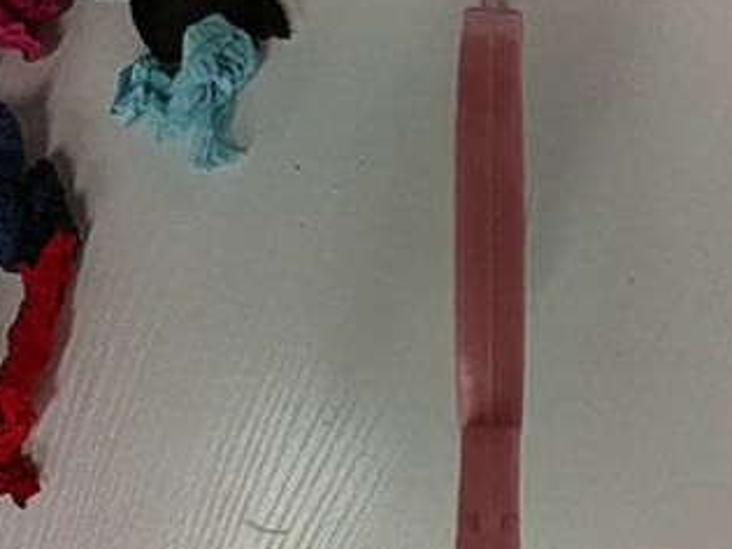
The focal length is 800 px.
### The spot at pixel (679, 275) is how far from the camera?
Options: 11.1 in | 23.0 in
11.1 in

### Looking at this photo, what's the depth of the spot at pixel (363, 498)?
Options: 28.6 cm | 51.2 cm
28.6 cm

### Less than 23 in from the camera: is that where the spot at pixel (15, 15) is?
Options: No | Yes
Yes

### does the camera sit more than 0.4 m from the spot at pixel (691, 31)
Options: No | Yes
No

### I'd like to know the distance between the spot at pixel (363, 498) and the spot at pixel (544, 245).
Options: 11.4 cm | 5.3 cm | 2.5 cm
11.4 cm

